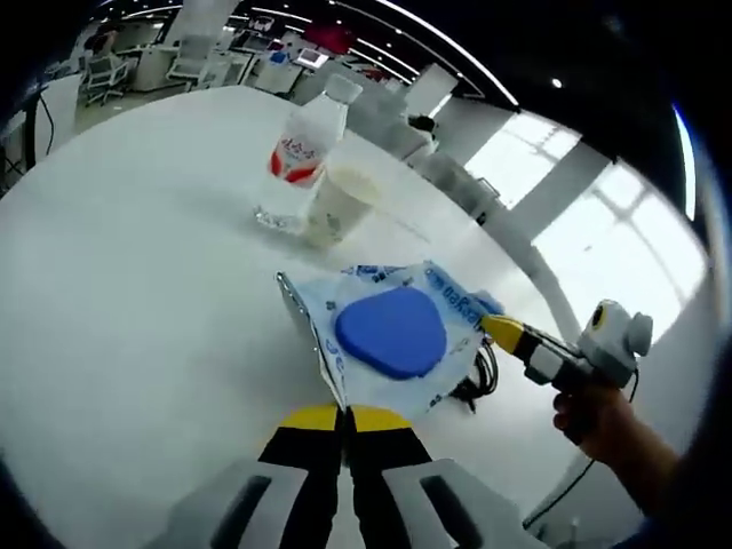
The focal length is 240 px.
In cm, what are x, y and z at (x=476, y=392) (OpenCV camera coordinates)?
(16.3, 13.6, 27.5)

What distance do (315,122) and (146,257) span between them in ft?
0.633

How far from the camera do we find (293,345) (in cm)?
19.3

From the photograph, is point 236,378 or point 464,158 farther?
point 464,158

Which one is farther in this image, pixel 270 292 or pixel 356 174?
pixel 356 174

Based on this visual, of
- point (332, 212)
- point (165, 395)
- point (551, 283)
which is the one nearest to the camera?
point (165, 395)

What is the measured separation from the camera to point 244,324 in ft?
0.592

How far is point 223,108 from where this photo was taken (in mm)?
406

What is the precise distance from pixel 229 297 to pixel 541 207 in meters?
3.399

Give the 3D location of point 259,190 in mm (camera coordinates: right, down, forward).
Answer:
(-127, -134, 286)

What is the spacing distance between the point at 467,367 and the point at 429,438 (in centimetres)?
9.0

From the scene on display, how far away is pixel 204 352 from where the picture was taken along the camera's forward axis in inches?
5.80

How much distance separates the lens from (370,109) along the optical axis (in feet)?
2.887

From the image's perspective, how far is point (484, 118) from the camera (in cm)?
358.8

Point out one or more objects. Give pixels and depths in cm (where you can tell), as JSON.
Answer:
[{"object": "packet", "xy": [389, 332], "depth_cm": 17.0}, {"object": "paper cup", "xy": [337, 204], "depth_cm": 23.6}, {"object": "bottle", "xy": [300, 160], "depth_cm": 20.2}, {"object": "table", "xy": [137, 297]}]

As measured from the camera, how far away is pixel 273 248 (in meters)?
0.243

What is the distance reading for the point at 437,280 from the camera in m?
0.249

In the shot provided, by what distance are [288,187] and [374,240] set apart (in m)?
0.169
